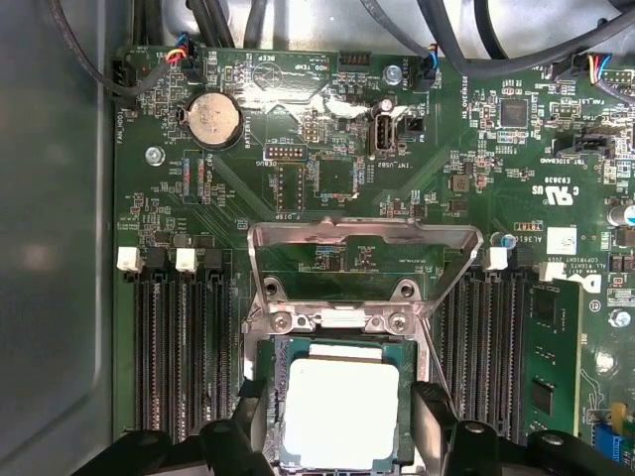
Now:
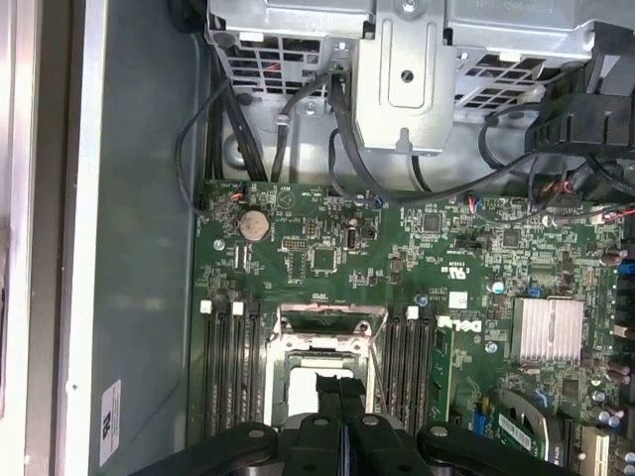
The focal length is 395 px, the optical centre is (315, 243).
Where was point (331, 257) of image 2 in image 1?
[349, 172]
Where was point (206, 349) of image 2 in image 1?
[139, 336]
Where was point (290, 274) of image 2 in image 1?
[279, 203]
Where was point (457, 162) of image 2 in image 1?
[546, 19]
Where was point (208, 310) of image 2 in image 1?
[133, 265]
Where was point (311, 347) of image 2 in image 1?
[319, 327]
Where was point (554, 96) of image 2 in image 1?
out of view
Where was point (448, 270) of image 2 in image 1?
[544, 191]
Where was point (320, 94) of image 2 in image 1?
out of view
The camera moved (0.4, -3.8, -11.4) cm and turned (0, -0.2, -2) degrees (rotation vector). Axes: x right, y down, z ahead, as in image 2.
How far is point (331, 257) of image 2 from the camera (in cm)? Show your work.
Match in image 1: (349, 172)
Lens distortion: small
With the camera's turn undone = (349, 172) rotated by (0, 0.2, 2) degrees = (353, 173)
Disparity in y = 173 - 257 = -84 px
Pixels from centre = 173 - 243 = -70 px
Depth = (focal length * move down - pixels from centre * move ahead) / disparity = (395 * (-3.8) - (-70) * (-11.4)) / (-84) = (-1501 - 798) / (-84) = -2299 / (-84) = 27.4 cm
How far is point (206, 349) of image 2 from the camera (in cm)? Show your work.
Match in image 1: (139, 336)
Lens distortion: small
With the camera's turn undone = (139, 336) rotated by (0, 0.2, 2) degrees = (138, 330)
Disparity in x = 138 - 206 = -68 px
Pixels from centre = 138 - 315 = -177 px
Depth = (focal length * move right - pixels from centre * move ahead) / disparity = (395 * 0.4 - (-177) * (-11.4)) / (-68) = (158 - 2017.8) / (-68) = -1859.8 / (-68) = 27.3 cm
